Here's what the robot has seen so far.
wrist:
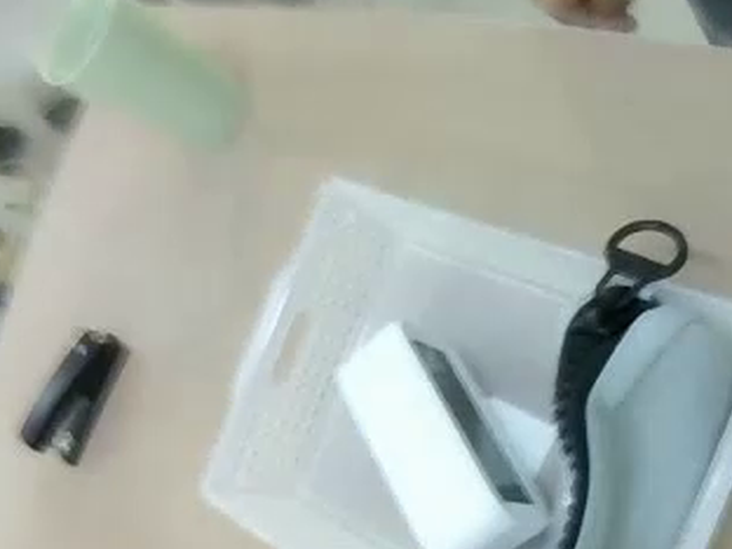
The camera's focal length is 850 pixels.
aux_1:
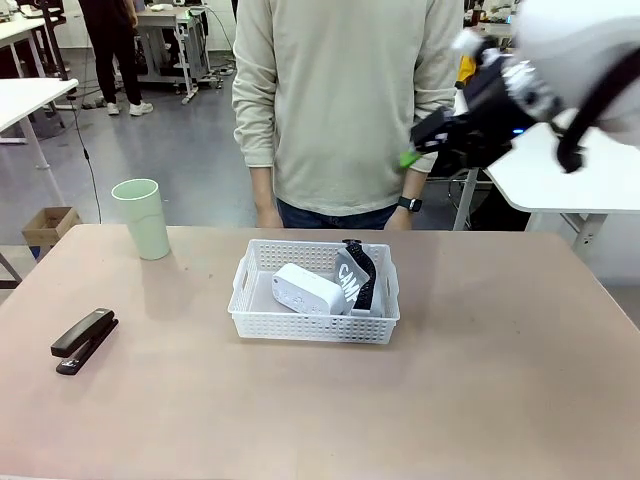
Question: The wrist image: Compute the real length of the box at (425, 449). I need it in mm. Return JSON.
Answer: {"answer_mm": 138}

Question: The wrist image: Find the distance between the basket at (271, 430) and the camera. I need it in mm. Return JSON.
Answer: {"answer_mm": 523}

